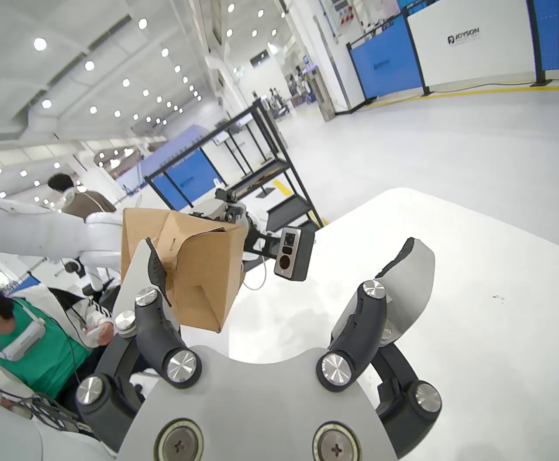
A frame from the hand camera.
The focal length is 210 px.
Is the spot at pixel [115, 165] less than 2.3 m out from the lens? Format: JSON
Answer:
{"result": false}
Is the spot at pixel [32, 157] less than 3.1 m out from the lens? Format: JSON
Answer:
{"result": false}
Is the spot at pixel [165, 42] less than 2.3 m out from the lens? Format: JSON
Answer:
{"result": false}
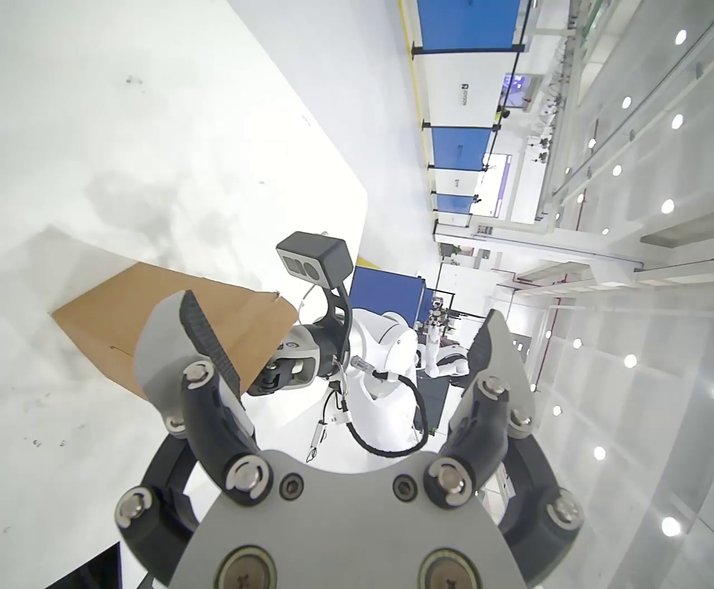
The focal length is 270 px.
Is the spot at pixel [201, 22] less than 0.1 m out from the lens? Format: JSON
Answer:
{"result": false}
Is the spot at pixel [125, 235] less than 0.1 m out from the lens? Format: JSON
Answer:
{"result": false}
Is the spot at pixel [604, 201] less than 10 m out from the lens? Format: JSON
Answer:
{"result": true}
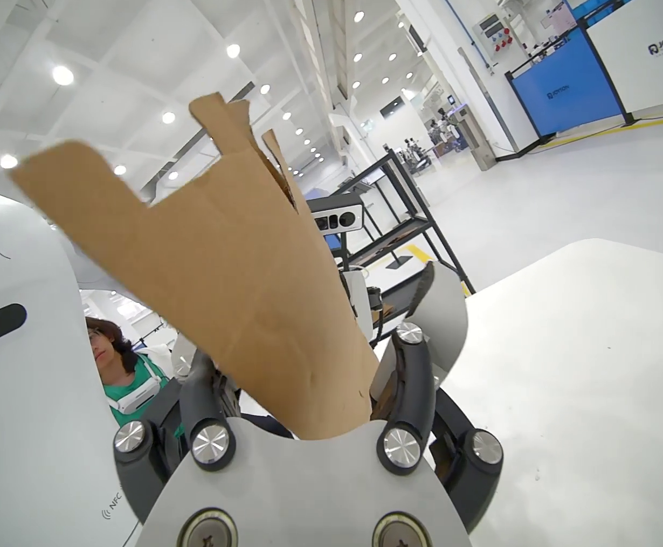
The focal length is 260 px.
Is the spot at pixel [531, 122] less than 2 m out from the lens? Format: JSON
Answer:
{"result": false}
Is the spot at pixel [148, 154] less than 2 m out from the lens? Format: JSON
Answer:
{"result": false}
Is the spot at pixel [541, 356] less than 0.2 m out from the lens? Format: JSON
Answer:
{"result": false}
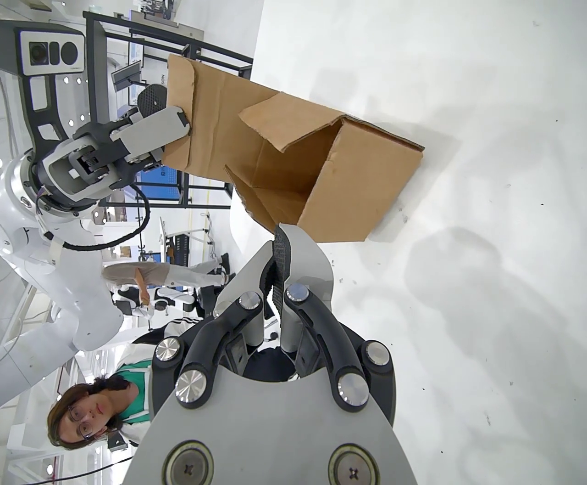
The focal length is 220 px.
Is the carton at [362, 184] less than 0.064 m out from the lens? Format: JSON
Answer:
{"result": false}
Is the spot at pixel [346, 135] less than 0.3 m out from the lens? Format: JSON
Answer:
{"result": true}
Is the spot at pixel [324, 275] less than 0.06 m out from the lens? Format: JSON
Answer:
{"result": false}
